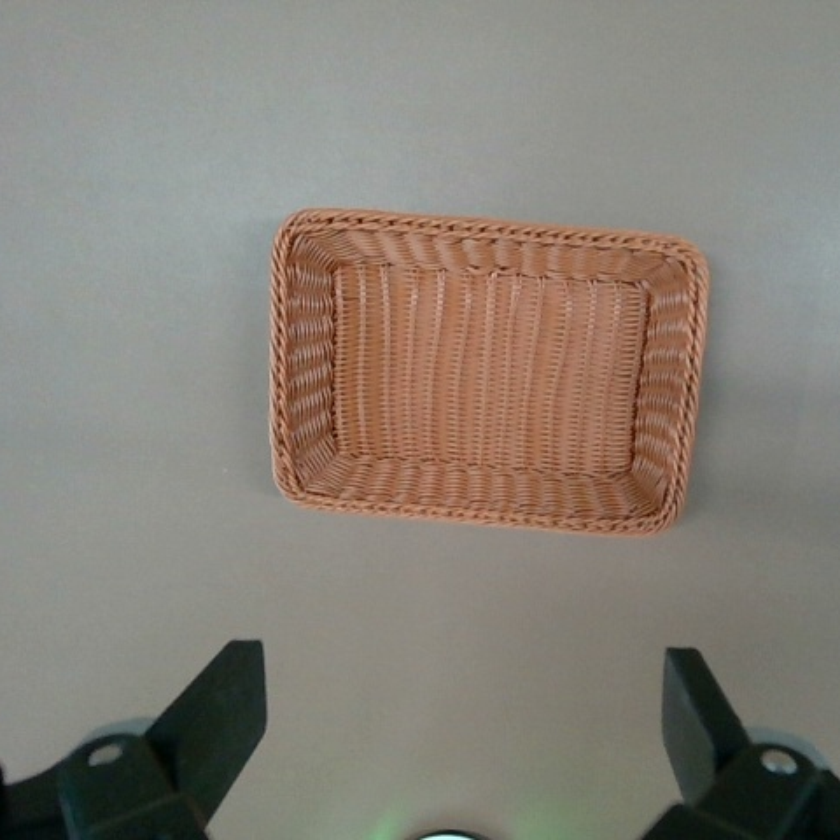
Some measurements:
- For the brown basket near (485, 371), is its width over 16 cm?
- yep
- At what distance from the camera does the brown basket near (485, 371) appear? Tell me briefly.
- The depth is 60.3 cm.
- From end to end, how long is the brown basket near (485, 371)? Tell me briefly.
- close to 34.2 cm
